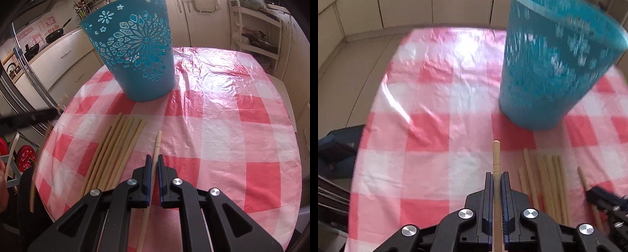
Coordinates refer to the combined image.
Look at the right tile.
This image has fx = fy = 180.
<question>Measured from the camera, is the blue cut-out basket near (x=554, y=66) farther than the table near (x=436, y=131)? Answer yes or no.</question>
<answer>no</answer>
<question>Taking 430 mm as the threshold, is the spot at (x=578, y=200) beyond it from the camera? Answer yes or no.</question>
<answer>no</answer>
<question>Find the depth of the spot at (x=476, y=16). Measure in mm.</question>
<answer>I'd estimate 1006 mm.</answer>
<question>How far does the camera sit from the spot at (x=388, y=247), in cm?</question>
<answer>About 5.1 cm from the camera.</answer>
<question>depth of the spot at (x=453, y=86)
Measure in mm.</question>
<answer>The depth is 274 mm.</answer>
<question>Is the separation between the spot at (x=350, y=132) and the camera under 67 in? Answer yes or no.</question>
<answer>yes</answer>
